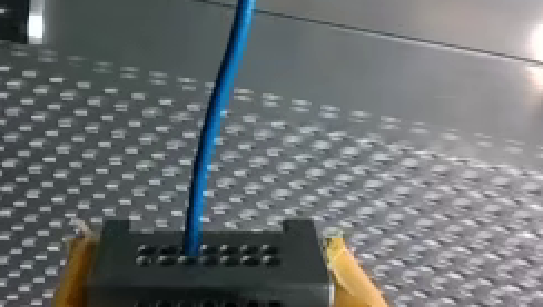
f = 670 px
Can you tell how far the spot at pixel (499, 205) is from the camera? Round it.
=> 19 inches
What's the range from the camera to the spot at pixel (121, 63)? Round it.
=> 18 inches
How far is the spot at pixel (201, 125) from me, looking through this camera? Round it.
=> 18 inches
